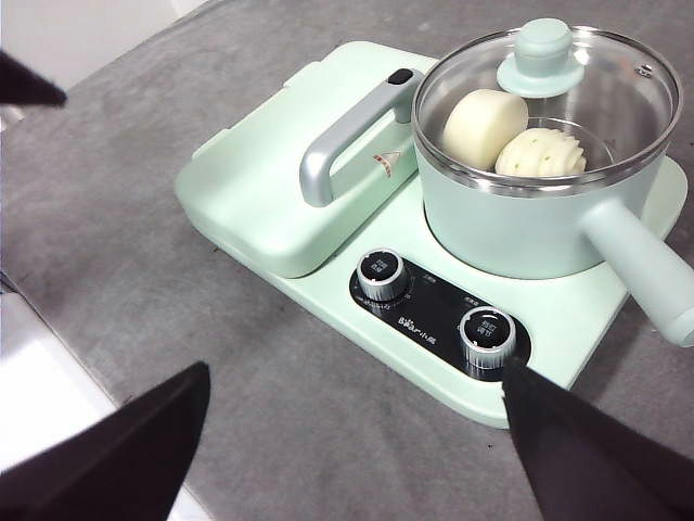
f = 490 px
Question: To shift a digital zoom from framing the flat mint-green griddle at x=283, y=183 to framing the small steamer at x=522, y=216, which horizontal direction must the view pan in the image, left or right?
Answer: Right

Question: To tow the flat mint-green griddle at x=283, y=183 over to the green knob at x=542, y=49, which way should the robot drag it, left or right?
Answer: Right

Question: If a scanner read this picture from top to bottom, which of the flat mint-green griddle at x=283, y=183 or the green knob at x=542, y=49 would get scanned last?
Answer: The flat mint-green griddle

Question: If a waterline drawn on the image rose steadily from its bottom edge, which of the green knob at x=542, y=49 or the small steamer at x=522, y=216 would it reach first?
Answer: The small steamer

